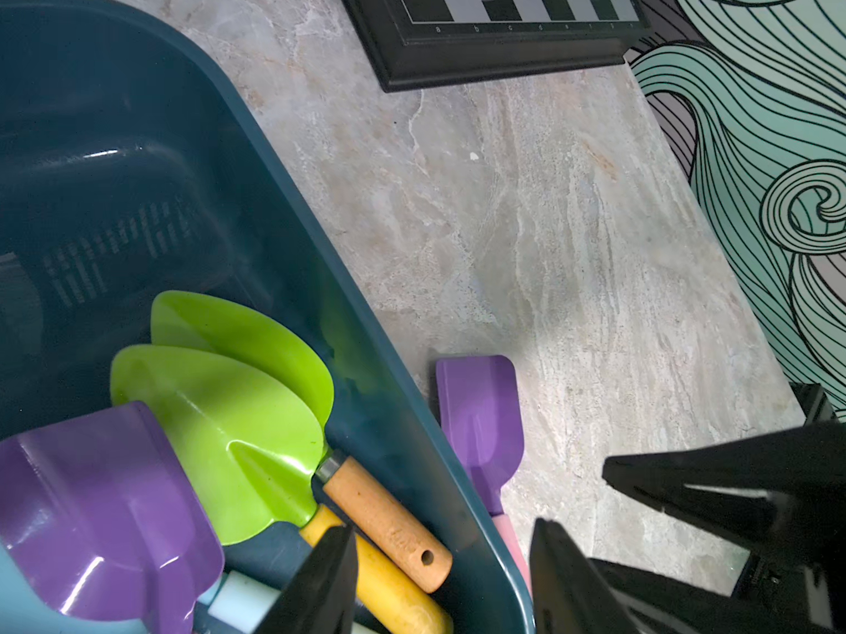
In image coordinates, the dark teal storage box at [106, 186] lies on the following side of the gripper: left.
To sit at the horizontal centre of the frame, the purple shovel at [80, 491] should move right.
